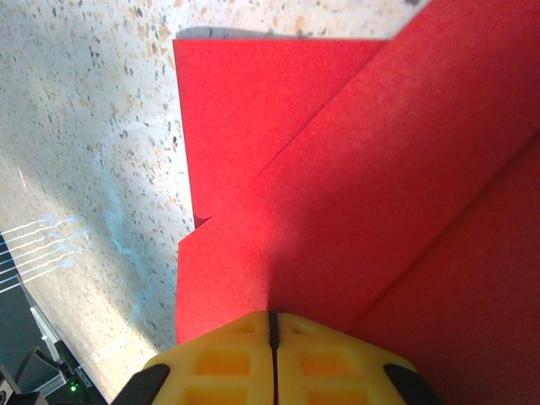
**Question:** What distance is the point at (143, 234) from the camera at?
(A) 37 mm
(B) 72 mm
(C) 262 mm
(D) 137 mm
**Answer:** (D)

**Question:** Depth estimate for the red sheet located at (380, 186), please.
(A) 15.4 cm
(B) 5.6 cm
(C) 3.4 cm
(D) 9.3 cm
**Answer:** (B)

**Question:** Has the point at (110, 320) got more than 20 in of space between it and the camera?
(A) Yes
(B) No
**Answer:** (B)

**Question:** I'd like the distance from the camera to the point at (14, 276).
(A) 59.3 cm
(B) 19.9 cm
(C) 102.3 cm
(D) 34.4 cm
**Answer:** (A)

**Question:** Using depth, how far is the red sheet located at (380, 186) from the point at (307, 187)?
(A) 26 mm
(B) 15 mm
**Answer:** (B)

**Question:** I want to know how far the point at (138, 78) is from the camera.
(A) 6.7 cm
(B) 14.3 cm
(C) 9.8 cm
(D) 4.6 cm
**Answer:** (C)

